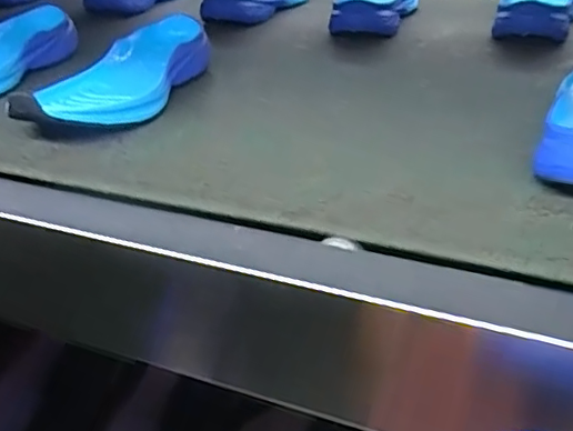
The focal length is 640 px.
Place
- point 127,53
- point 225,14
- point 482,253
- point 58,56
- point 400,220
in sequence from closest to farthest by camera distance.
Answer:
point 482,253, point 400,220, point 127,53, point 58,56, point 225,14

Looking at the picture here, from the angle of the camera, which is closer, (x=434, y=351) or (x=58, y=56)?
(x=434, y=351)

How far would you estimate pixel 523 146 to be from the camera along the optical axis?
478mm

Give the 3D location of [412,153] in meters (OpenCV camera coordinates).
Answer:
(0.094, -0.046, 0.476)

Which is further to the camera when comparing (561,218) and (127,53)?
(127,53)

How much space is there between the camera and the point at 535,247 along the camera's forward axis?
1.200 feet

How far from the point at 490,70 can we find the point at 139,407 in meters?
0.589

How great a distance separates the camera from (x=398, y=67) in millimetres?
661

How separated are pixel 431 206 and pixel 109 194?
0.713 ft

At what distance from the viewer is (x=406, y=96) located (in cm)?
58.2

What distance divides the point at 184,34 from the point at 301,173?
0.843 feet

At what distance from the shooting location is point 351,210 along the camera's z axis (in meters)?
0.409

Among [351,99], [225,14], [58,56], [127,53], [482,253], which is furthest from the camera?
[225,14]

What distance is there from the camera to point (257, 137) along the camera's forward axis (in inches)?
20.39

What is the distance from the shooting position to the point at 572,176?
39.6cm

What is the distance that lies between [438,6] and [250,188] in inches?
23.88

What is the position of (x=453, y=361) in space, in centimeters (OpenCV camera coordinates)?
(16.7, 14.6, 63.4)

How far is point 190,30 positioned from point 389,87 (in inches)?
8.25

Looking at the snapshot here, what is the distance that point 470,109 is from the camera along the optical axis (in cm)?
54.2

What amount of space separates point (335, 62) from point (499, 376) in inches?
14.27

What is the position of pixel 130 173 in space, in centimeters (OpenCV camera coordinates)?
(-11.4, -3.0, 46.5)

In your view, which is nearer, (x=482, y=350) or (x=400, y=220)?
(x=400, y=220)

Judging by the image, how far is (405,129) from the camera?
513mm
